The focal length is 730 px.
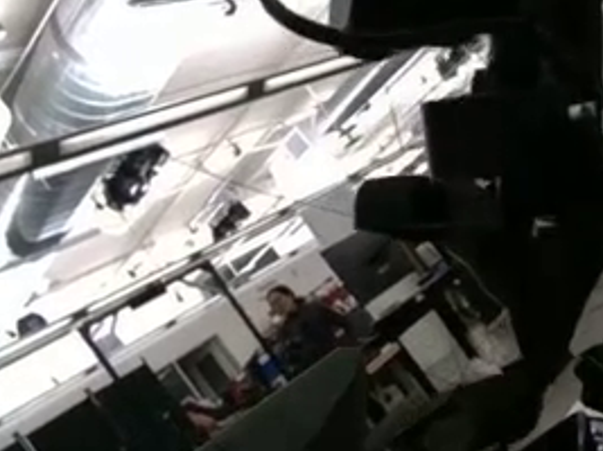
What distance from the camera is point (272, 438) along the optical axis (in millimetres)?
75

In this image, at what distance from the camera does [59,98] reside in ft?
11.12

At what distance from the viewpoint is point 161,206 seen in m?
4.93

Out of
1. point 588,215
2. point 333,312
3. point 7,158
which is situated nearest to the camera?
point 588,215

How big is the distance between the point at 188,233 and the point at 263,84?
1436 mm

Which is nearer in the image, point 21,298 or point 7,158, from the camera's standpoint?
point 7,158

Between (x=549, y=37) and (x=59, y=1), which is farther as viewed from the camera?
(x=59, y=1)

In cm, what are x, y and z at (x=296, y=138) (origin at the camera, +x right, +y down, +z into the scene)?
(-1.1, -56.5, 491.1)

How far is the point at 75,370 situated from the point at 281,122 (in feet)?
6.71

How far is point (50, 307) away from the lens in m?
4.86

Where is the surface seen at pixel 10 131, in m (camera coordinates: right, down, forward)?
(-1.243, -0.402, 3.473)

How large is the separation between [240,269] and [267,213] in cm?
41.0

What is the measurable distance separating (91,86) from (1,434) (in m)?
2.51

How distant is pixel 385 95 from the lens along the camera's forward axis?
4.83 m

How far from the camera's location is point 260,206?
4.93 m

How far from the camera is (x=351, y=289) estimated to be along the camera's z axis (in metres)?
4.39

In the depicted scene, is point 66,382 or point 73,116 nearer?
point 73,116

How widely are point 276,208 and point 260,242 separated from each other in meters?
0.25

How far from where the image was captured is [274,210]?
4915 mm

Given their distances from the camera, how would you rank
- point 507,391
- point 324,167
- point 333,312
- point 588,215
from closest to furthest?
point 588,215, point 507,391, point 333,312, point 324,167

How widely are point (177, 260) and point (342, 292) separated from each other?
3.716 ft

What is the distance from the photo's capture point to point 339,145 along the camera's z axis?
489.1 cm

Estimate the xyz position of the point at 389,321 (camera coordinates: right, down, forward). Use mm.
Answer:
(537, 581, 4386)
